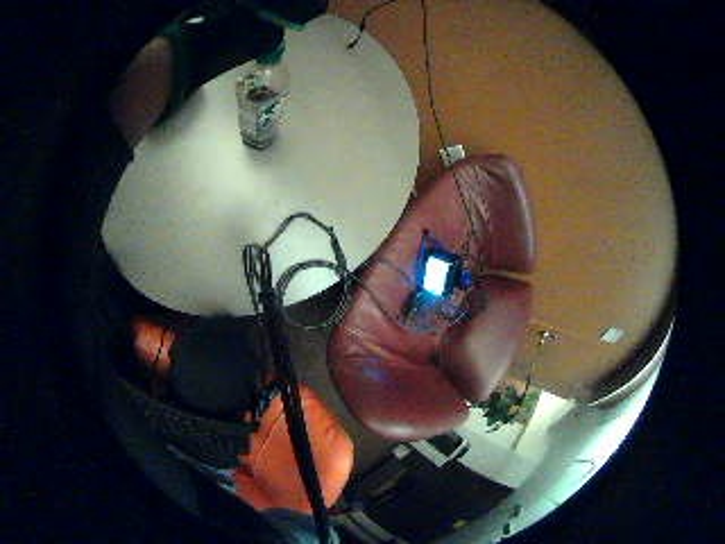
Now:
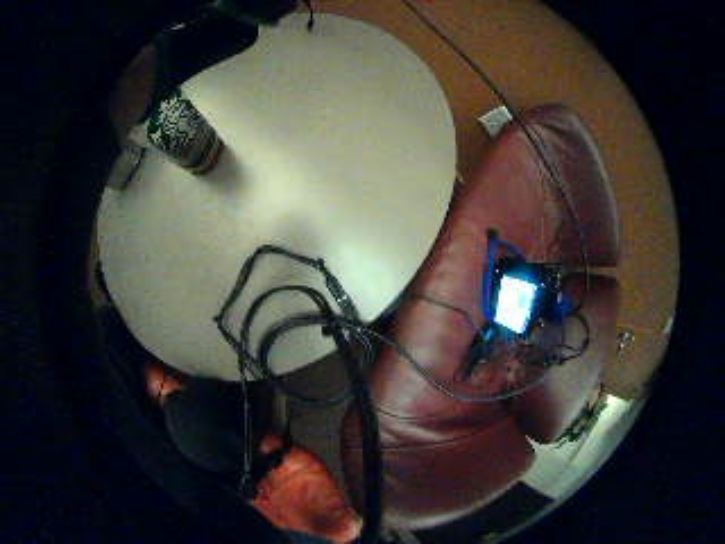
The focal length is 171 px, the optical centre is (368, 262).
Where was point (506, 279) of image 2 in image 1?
[431, 258]
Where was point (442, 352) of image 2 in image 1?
[392, 298]
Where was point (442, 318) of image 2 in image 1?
[393, 276]
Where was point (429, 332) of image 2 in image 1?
[384, 283]
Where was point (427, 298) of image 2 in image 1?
[383, 263]
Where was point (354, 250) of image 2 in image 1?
[349, 226]
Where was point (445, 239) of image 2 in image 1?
[398, 229]
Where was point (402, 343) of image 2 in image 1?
[368, 287]
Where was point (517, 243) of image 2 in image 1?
[443, 240]
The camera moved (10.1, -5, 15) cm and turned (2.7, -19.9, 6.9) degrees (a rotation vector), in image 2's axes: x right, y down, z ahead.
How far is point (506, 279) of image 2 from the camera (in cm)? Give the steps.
Same point in image 1: (431, 258)
Lens distortion: too large to triangulate
Estimated depth ≈ 24.9 cm
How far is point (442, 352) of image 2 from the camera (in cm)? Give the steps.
Same point in image 1: (392, 298)
Lens distortion: too large to triangulate
Estimated depth ≈ 25.2 cm
